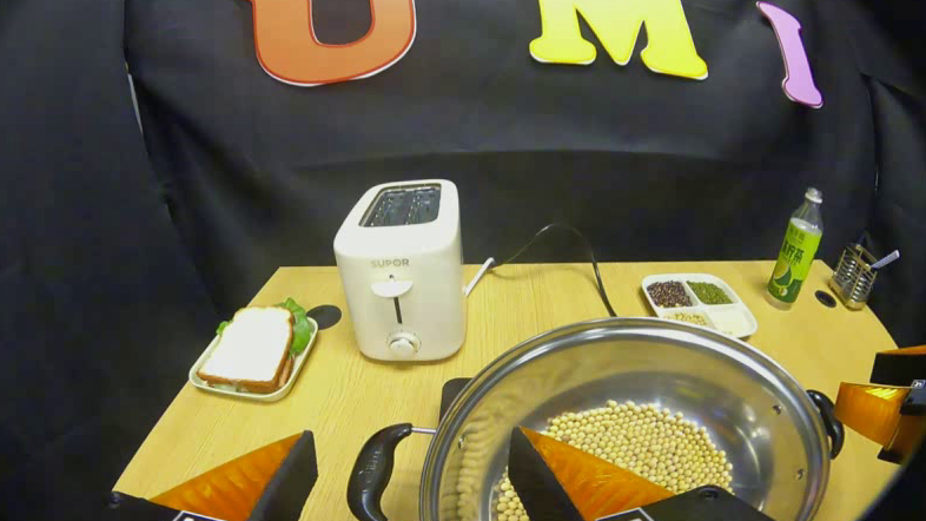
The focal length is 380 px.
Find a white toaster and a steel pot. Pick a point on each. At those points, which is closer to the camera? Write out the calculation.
White toaster: at (401, 269), depth ~ 34.3 cm
Steel pot: at (706, 381), depth ~ 21.5 cm
Comparison: 21.5 < 34.3
Answer: steel pot
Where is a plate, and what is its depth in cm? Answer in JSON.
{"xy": [262, 397], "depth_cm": 35.1}
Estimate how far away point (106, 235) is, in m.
0.485
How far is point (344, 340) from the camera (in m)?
0.457
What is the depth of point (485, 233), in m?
0.629
